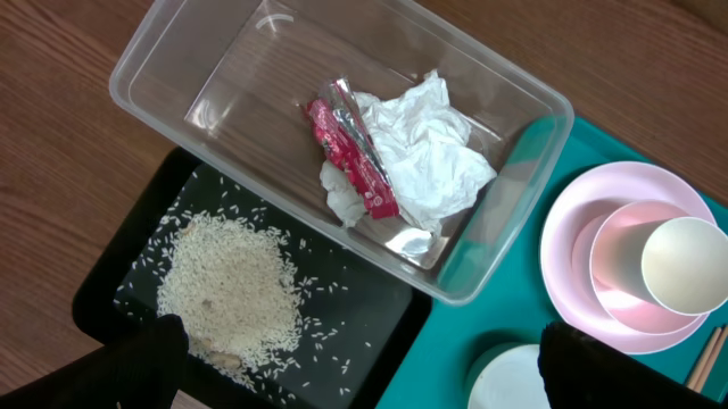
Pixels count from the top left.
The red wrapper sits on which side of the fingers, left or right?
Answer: left
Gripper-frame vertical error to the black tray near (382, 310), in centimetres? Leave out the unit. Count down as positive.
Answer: +18.1
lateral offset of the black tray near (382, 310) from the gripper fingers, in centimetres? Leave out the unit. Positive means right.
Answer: +1.7
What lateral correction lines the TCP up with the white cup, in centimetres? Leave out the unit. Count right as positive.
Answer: +23.3
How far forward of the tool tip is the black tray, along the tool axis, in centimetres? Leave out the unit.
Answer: 21.1
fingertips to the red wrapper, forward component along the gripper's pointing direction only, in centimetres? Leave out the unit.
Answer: 24.9
